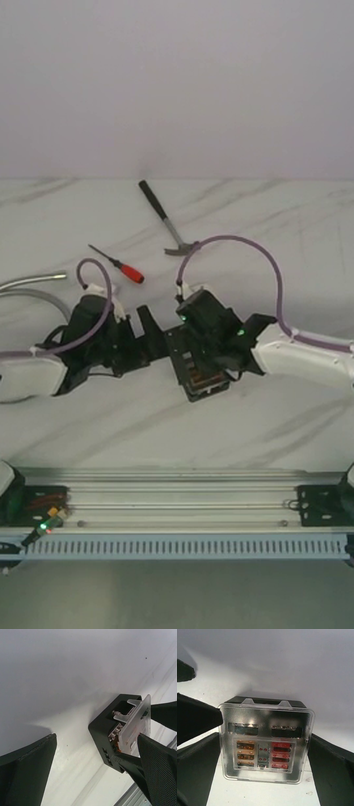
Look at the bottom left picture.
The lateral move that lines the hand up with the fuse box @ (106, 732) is 1.4 centimeters right.
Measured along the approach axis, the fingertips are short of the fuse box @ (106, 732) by 1.1 centimeters.
